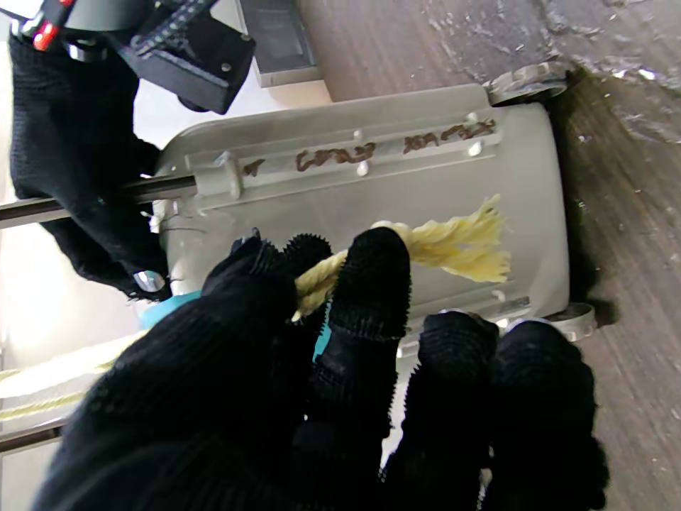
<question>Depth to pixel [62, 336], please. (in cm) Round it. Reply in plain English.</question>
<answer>Pixel [62, 336] appears at a camera distance of 45 cm.</answer>
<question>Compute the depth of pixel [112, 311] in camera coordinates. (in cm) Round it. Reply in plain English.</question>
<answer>Measured from the camera, pixel [112, 311] is 48 cm away.</answer>
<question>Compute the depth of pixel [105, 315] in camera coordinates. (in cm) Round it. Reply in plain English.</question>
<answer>In camera coordinates, pixel [105, 315] has a depth of 47 cm.</answer>
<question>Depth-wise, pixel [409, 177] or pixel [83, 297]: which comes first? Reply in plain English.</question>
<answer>Between pixel [83, 297] and pixel [409, 177], the nearer to the camera turns out to be pixel [409, 177].</answer>
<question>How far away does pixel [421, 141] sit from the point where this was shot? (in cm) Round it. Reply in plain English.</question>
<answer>Judging by eye, pixel [421, 141] is 24 cm from the camera.</answer>
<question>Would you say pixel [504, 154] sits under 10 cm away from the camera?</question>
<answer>No.</answer>
